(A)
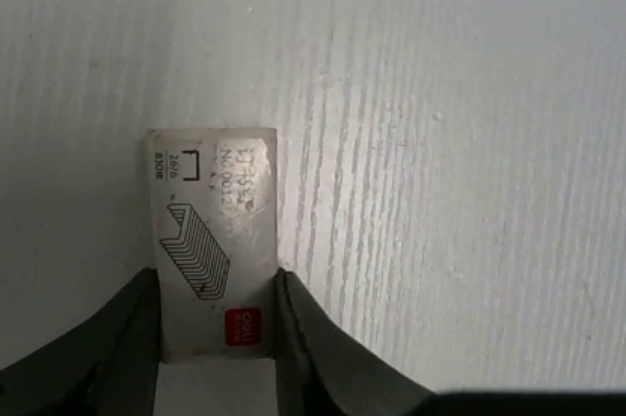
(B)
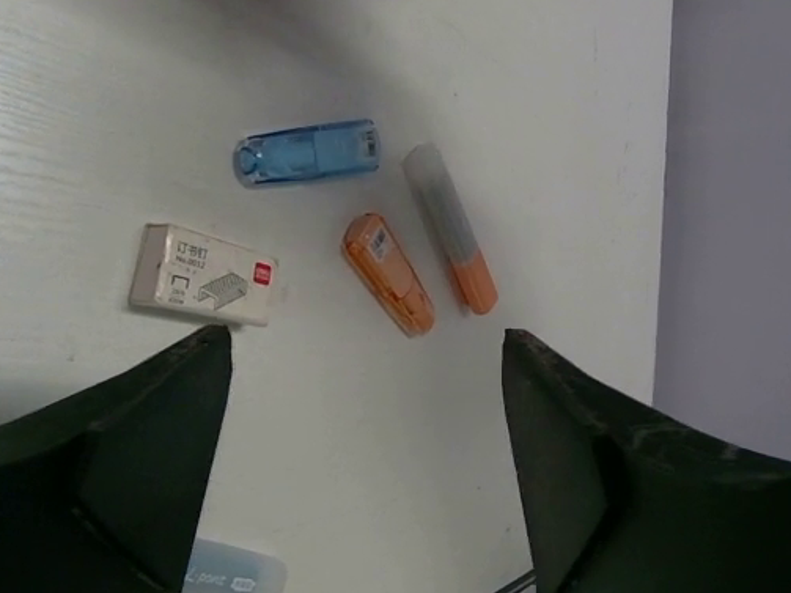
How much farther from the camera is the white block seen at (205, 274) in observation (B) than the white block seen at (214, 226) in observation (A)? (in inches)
3.7
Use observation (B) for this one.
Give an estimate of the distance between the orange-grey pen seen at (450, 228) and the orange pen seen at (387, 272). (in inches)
2.6
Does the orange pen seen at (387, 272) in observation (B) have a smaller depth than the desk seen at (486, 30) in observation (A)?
No.
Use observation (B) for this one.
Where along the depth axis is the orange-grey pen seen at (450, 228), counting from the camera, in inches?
14.6
